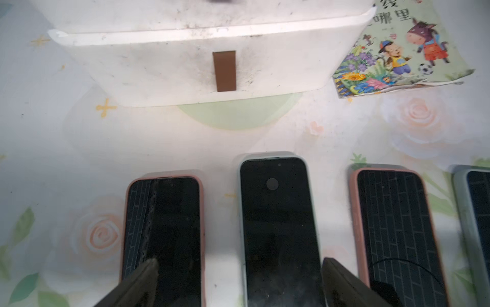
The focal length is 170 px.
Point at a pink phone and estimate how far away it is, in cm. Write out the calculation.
Position in the image: (399, 263)
Opposite edges: (355, 242), (433, 233)
Size in pixels = sqrt((433 - 355)^2 + (242 - 233)^2) = 79 px
True size: about 7.7 cm
Depth = focal length * true size / size in pixels = 170 * 7.7 / 79 = 16.6 cm
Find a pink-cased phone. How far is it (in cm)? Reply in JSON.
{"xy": [181, 175], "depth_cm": 17.5}
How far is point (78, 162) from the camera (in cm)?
18.3
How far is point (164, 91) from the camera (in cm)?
18.3
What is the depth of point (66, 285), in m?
0.15
